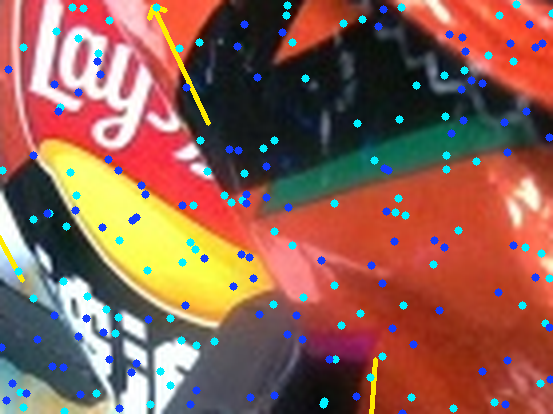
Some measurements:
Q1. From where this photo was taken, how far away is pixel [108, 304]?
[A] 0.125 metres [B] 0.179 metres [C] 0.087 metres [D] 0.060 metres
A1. [A]

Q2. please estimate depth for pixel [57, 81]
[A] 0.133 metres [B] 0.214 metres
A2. [A]

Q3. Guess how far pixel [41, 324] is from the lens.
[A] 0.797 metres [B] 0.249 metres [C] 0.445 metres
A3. [B]

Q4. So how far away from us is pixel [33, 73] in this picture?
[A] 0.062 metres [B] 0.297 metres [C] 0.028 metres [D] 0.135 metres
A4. [D]

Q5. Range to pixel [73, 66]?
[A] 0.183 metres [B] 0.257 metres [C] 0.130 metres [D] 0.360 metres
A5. [C]

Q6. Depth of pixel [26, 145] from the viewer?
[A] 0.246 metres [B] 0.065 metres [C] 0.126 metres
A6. [C]

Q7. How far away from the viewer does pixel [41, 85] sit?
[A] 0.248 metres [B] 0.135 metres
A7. [B]

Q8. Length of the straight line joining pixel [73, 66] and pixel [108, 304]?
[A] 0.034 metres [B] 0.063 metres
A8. [A]

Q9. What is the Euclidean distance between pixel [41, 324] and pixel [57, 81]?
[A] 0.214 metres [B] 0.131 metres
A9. [B]

